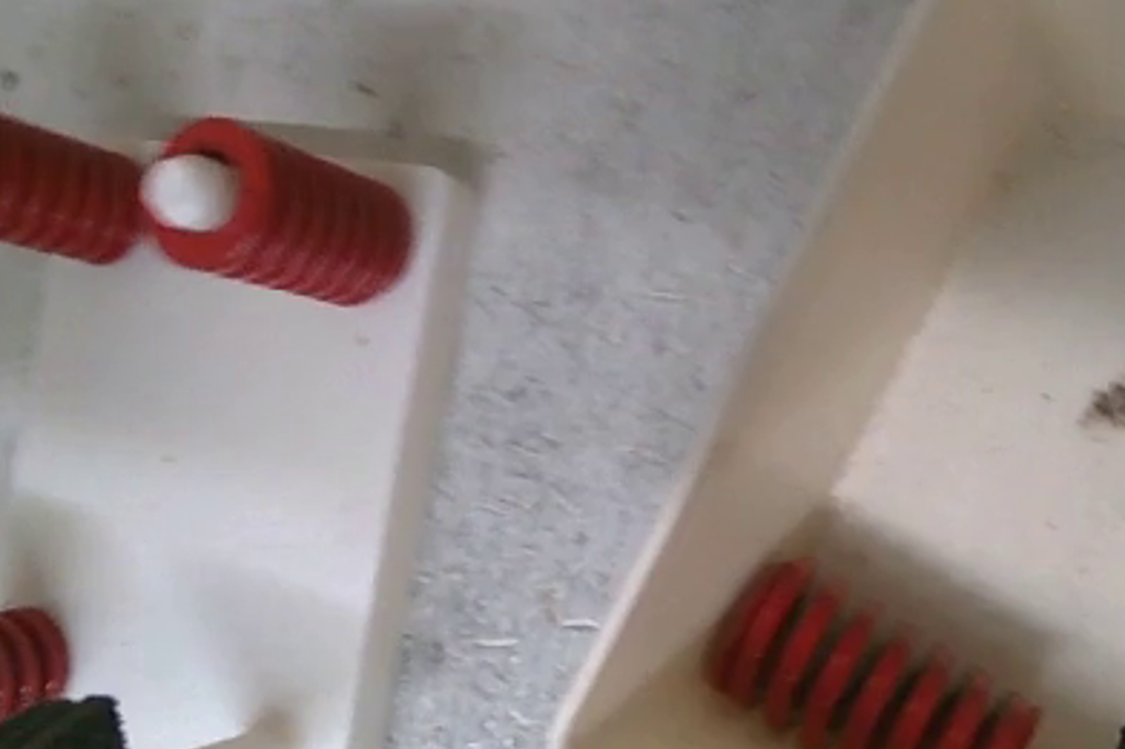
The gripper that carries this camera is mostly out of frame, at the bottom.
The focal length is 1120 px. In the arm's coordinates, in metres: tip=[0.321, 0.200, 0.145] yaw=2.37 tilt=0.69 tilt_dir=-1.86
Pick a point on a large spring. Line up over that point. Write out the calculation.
Large spring: pixel (876, 710)
Spot straight below the gripper: (837, 615)
Error right in the picture ≈ 0.006 m
Error up in the picture ≈ -0.015 m
Picture right, in the arm's axes = (cos(yaw), sin(yaw)) = (cos(2.37), sin(2.37)) = (-0.717, 0.697)
Picture up, in the arm's axes = (-sin(yaw), cos(yaw)) = (-0.697, -0.717)
Move = error right × picture right + error up × picture up = 0.006 × (-0.717, 0.697) + (-0.015) × (-0.697, -0.717) = (0.006, 0.015) m
Goal = tip + move = (0.321, 0.200) + (0.006, 0.015) = (0.327, 0.215) m
Length of the move = √(0.006² + 0.015²) = 0.016 m
Lined up before the move (within 0.02 m)? 0.016 < 0.02, so yes
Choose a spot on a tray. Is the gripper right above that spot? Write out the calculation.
Tray: pixel (833, 388)
Spot straight below the gripper: (837, 615)
Error right in the picture ≈ 0.002 m
Error up in the picture ≈ 0.040 m
Picture right, in the arm's axes = (cos(yaw), sin(yaw)) = (cos(2.37), sin(2.37)) = (-0.717, 0.697)
Picture up, in the arm's axes = (-sin(yaw), cos(yaw)) = (-0.697, -0.717)
Move = error right × picture right + error up × picture up = 0.002 × (-0.717, 0.697) + 0.040 × (-0.697, -0.717) = (-0.029, -0.027) m
Goal = tip + move = (0.321, 0.200) + (-0.029, -0.027) = (0.292, 0.173) m
Length of the move = √((-0.029)² + (-0.027)²) = 0.040 m
Lined up (within 0.02 m)? 0.040 ≥ 0.02, so no
